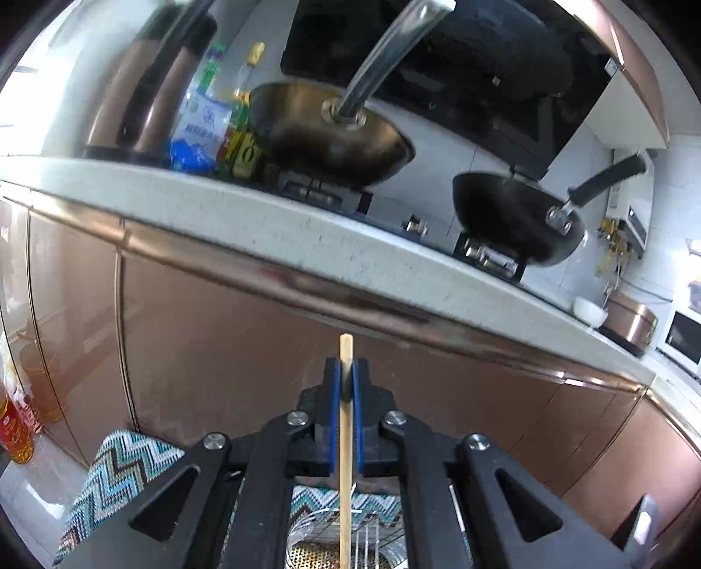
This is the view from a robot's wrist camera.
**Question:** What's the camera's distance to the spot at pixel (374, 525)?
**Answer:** approx. 26.4 cm

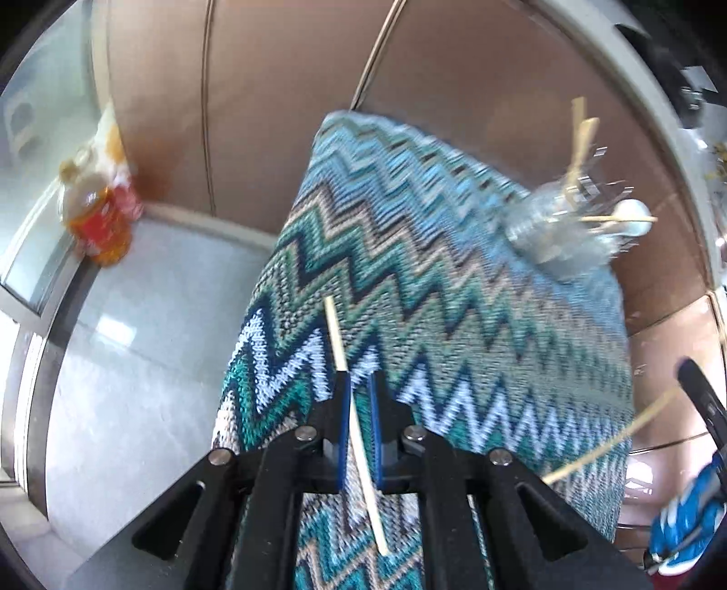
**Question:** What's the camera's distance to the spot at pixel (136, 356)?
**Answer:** approx. 51.9 cm

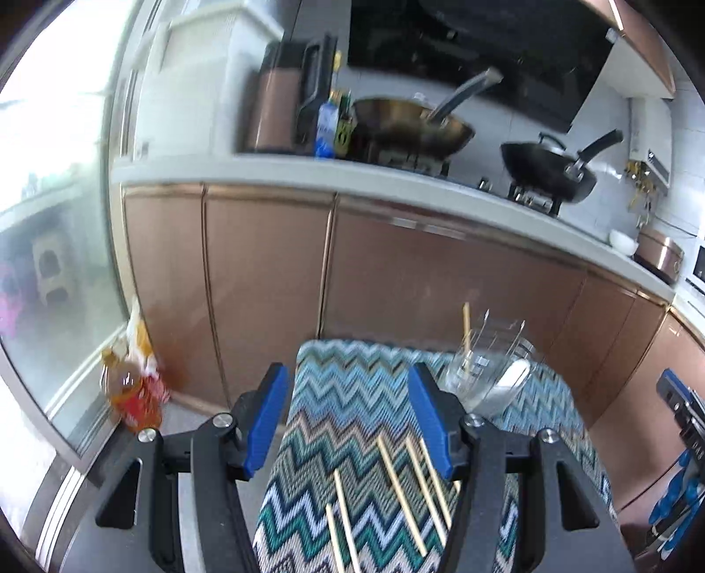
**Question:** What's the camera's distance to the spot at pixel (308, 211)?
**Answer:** approx. 45.0 cm

